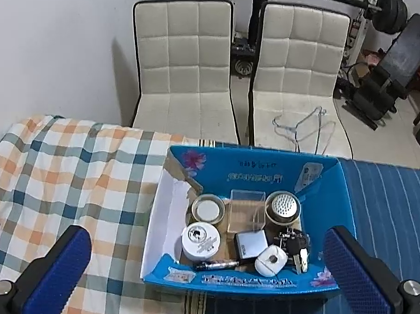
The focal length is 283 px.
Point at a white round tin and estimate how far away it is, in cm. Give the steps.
Position in the image: (201, 238)
Edge pixels: (181, 241), (220, 241)
Size in the image = 220 - 181 = 39 px
Physical size ≈ 6.6 cm
Distance = focal length * physical size / size in the image = 283 * 6.6 / 39 = 47.9 cm
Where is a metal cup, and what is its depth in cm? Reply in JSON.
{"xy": [283, 207], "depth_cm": 48.0}
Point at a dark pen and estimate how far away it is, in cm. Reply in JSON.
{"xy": [217, 265], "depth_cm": 44.8}
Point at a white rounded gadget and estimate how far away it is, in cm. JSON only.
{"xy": [271, 260], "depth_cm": 43.1}
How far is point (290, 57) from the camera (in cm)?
110.4
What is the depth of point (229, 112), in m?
1.133
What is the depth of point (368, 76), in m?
1.600
